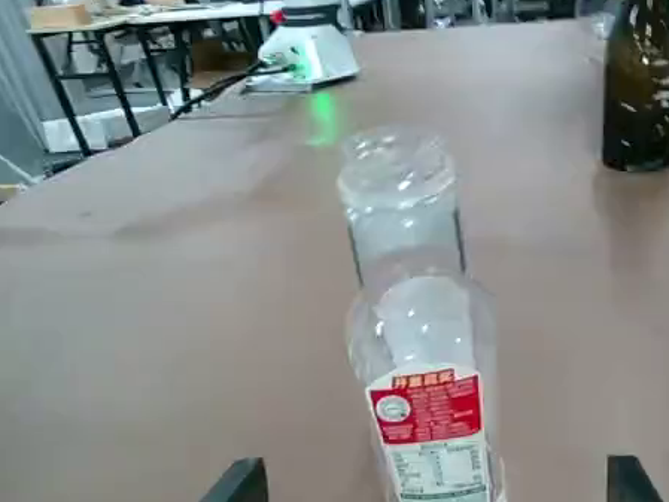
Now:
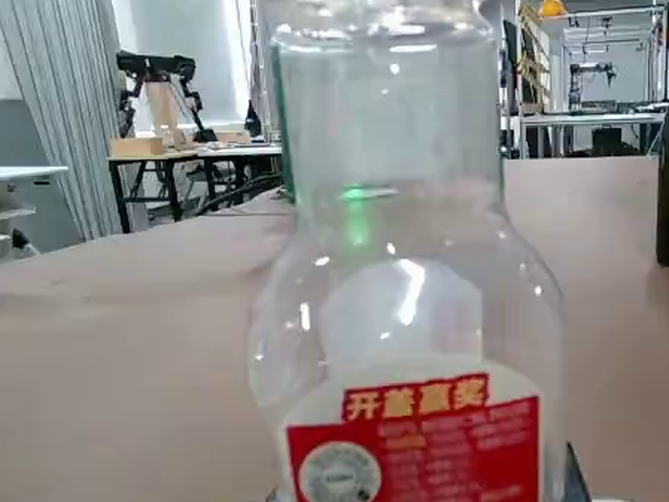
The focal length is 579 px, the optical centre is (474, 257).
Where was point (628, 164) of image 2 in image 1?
[579, 35]
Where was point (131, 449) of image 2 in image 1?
[231, 361]
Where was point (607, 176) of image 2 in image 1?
[558, 51]
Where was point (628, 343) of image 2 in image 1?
[575, 249]
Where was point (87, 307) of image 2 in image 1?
[127, 238]
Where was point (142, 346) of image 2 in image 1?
[195, 275]
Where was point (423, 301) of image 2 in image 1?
[468, 326]
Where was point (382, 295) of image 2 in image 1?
[449, 325]
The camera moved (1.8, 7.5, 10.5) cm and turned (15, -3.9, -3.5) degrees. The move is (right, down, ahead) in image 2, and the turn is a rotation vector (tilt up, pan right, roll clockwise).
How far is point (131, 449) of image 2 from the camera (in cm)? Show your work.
Match in image 1: (231, 361)
Lens distortion: small
Corrected for the turn = (231, 361) rotated by (-15, 3.9, 3.5) degrees = (248, 508)
Disparity in x = 248 − 131 = 117 px
Pixels from centre = 248 − 474 = -226 px
Depth = (focal length × move right − pixels from centre × move ahead) / disparity = (579 × 1.8 − (-226) × 10.5) / 117 = (1042.2 − (-2373)) / 117 = 3415.2 / 117 = 29.2 cm
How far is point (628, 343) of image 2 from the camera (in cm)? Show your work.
Match in image 1: (575, 249)
Lens distortion: small
Corrected for the turn = (575, 249) rotated by (-15, 3.9, 3.5) degrees = (616, 412)
Disparity in y = 412 − 343 = 69 px
Pixels from centre = 412 − 257 = 155 px
Depth = (focal length × move down − pixels from centre × move ahead) / disparity = (579 × 7.5 − 155 × 10.5) / 69 = (4342.5 − 1627.5) / 69 = 2715 / 69 = 39.3 cm
